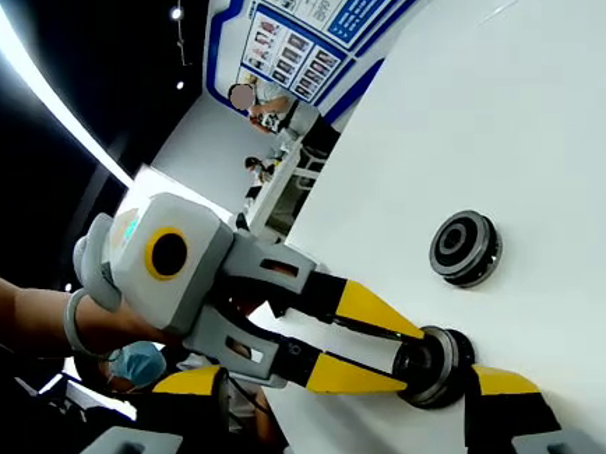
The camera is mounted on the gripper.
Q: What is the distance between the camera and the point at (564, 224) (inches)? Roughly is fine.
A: Around 4 inches.
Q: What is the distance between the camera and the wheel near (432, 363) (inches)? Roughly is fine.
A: Around 5 inches.
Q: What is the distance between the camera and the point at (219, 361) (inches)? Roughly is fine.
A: Around 6 inches.
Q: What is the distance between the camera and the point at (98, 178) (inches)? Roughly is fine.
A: Around 115 inches.
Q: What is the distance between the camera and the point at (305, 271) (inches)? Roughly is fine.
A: Around 6 inches.
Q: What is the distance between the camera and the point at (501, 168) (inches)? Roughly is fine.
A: Around 6 inches.
